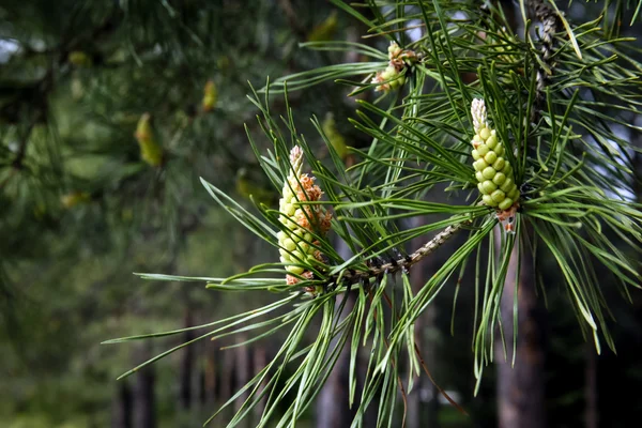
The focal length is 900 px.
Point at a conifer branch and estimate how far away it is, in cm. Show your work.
Pixel: (401, 261)
Endpoints: (329, 283), (469, 223)
Size in pixels = sqrt((469 - 329)^2 + (283 - 223)^2) = 152 px
Physical size: about 4.8 cm
Distance = focal length * physical size / size in pixels = 900 * 4.8 / 152 = 28.4 cm
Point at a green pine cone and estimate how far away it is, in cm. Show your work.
Pixel: (491, 163)
Endpoints: (474, 100), (504, 209)
Size in pixels = sqrt((504 - 474)^2 + (209 - 100)^2) = 113 px
Physical size: about 3.2 cm
Distance = focal length * physical size / size in pixels = 900 * 3.2 / 113 = 25.5 cm
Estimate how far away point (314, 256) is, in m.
0.28
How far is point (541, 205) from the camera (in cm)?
26.0
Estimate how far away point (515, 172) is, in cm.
26.3
